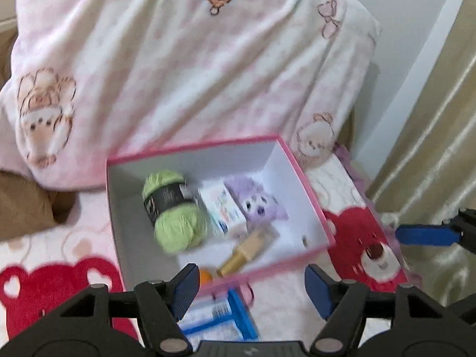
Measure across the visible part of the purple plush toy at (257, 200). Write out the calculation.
Physical span ≈ 9.3 cm
Opposite edges: (242, 176), (270, 222)
Apparent span = √((270 − 242)² + (222 − 176)²) = 54 px
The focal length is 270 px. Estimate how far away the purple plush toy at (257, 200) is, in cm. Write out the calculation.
Distance = focal length × physical span ÷ apparent span = 270 × 9.3 ÷ 54 = 46.5 cm
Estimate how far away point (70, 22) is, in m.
0.191
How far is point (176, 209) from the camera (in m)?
0.353
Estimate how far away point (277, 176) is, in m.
0.466
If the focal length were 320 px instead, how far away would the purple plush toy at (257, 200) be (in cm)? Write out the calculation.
Distance = focal length × physical span ÷ apparent span = 320 × 9.3 ÷ 54 = 55.1 cm
